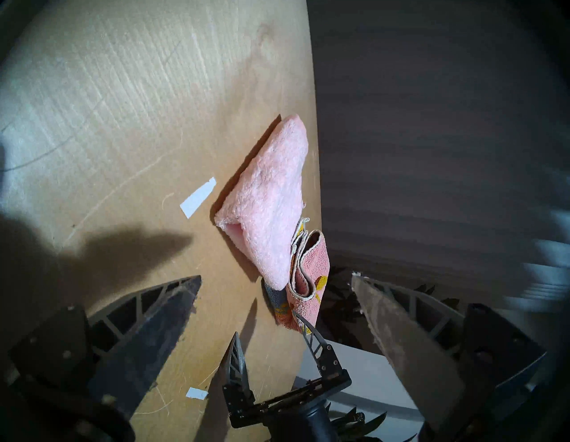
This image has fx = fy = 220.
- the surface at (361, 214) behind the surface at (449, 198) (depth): 257 mm
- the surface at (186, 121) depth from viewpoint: 153 mm
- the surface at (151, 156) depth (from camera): 133 mm
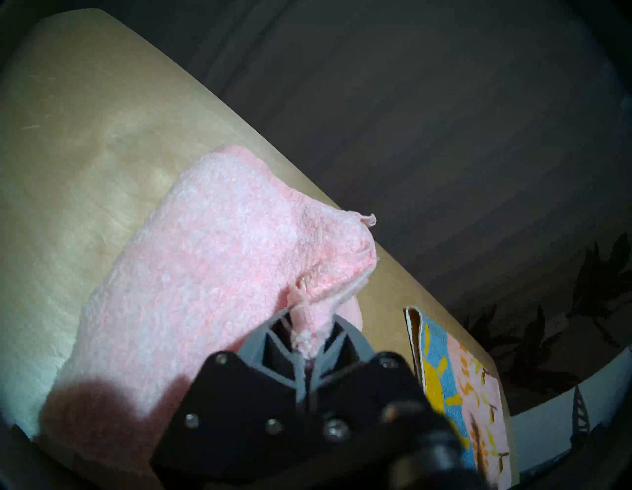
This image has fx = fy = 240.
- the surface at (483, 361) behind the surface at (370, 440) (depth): 482 mm
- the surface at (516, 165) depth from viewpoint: 773 mm
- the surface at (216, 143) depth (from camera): 244 mm
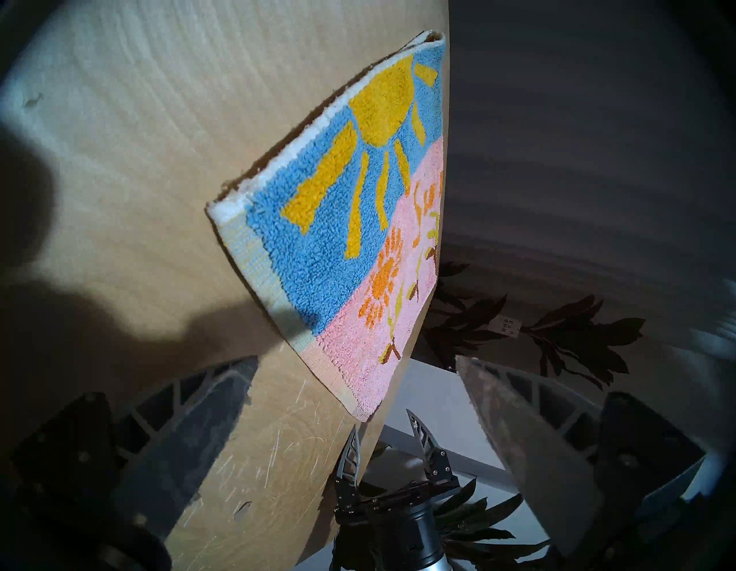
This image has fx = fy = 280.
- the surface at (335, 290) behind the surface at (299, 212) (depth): 48 mm
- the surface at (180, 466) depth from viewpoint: 62 mm
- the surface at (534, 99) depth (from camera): 700 mm
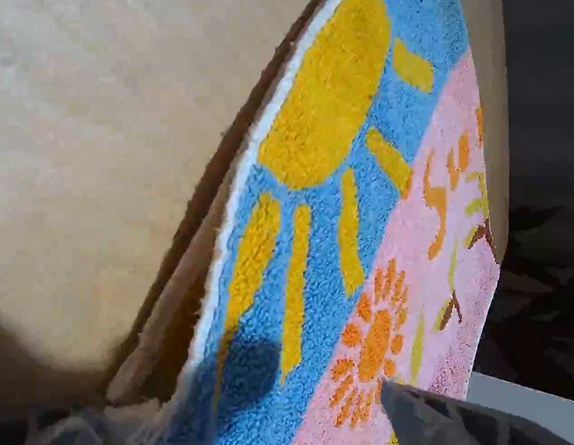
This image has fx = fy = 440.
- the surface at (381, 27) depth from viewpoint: 187 mm
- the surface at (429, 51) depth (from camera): 238 mm
